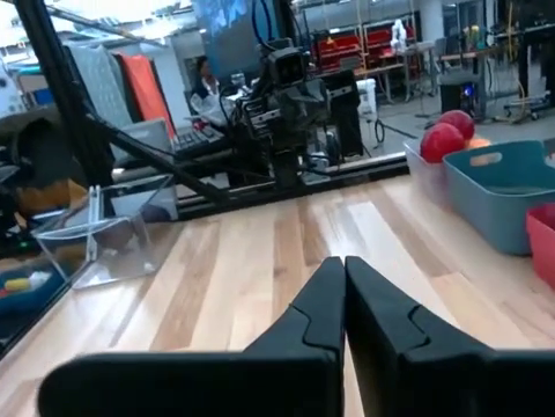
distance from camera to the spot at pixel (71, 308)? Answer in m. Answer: 0.500 m
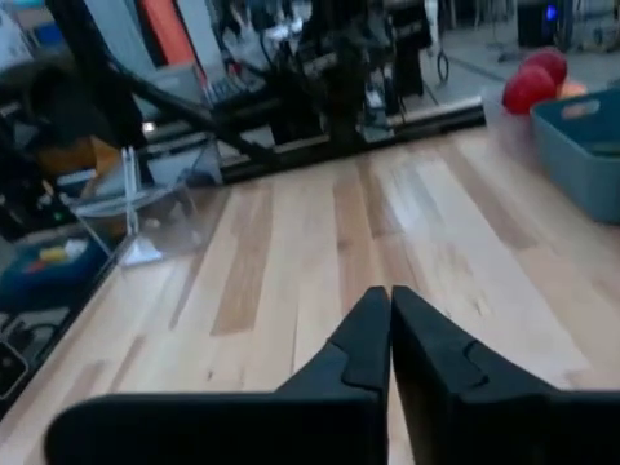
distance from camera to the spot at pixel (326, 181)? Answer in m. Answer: 0.643 m
